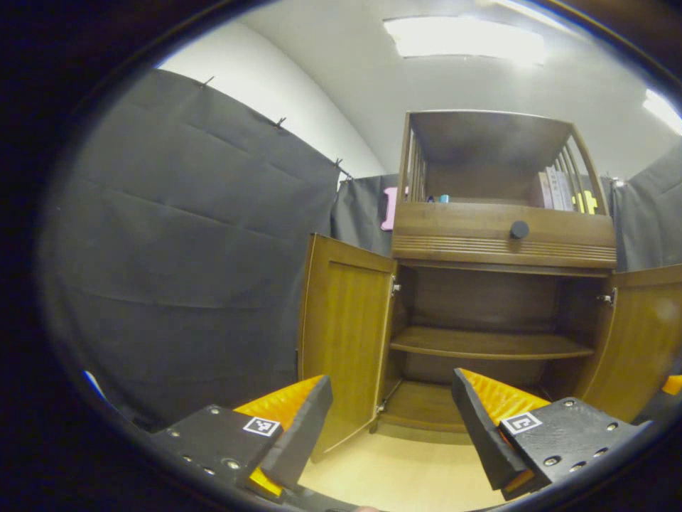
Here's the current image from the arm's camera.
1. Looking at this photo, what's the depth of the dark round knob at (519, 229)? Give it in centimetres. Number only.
35.6
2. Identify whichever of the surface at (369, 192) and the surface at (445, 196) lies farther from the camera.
surface at (369, 192)
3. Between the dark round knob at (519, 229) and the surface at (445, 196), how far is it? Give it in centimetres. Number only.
41.4
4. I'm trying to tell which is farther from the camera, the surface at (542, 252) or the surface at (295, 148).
surface at (295, 148)
